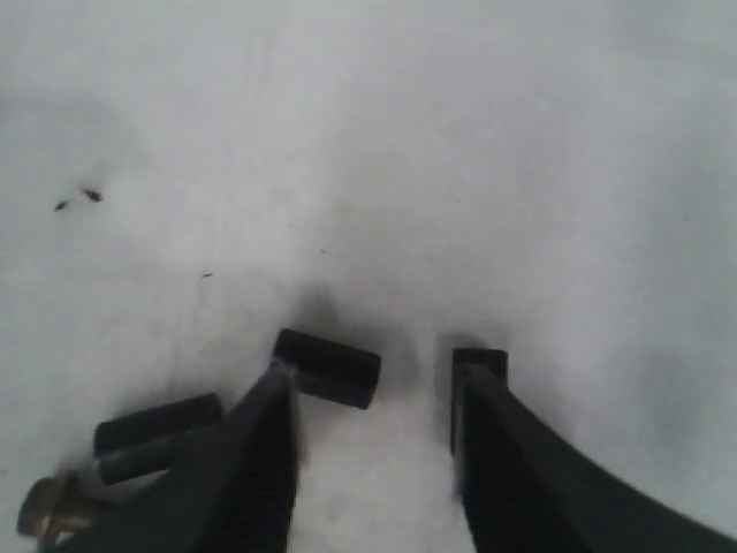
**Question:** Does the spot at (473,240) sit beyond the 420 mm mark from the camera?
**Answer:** Nope

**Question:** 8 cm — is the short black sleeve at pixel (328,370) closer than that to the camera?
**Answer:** Nope

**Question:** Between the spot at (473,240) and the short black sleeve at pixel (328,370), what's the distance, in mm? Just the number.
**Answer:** 72

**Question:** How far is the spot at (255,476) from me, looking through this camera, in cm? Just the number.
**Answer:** 8

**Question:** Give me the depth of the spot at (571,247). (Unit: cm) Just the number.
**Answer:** 21

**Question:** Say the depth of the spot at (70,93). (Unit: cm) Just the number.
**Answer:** 20

